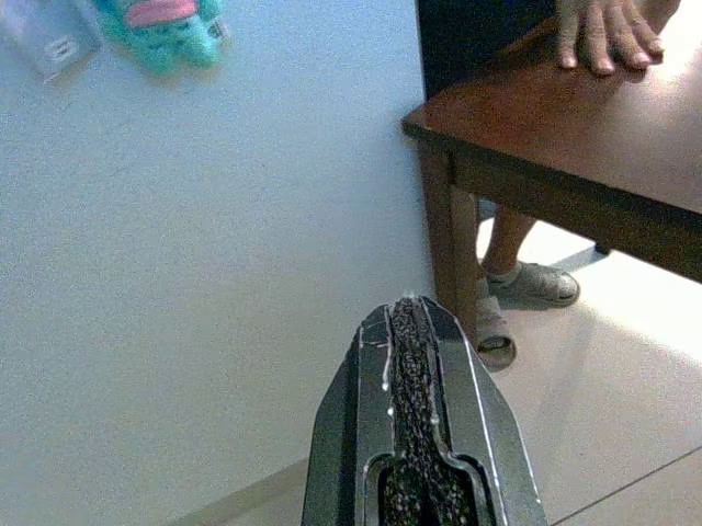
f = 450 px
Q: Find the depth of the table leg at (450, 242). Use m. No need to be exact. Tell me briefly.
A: Around 0.54m.
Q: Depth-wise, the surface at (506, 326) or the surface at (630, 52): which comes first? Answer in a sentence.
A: The closer one is the surface at (630, 52).
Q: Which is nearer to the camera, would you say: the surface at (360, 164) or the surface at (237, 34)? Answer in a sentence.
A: Pretty sure it's the surface at (237, 34).
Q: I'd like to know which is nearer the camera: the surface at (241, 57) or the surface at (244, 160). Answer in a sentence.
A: The nearer one is the surface at (241, 57).
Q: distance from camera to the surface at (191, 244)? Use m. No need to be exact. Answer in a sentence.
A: That's 0.45m.
